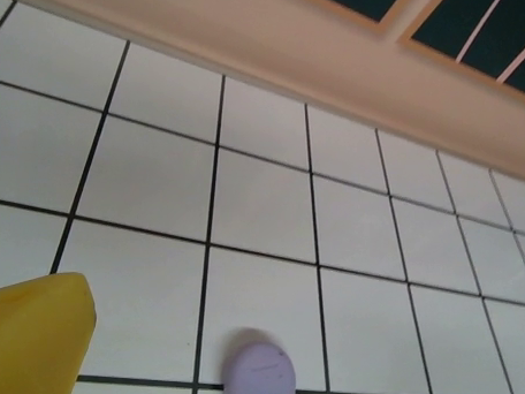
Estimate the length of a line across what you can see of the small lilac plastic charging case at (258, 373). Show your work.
Real size ≈ 4.8 cm
Endpoints: (222, 373), (294, 373)
Size in pixels = 294 - 222 = 72 px
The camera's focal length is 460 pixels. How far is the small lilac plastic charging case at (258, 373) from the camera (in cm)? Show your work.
Depth = focal length * real size / size in pixels = 460 * 4.8 / 72 = 30.7 cm
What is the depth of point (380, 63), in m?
0.537
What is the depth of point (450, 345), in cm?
41.6
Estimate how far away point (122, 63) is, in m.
0.425
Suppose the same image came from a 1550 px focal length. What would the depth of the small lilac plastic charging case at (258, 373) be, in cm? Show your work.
Depth = focal length * real size / size in pixels = 1550 * 4.8 / 72 = 103.3 cm
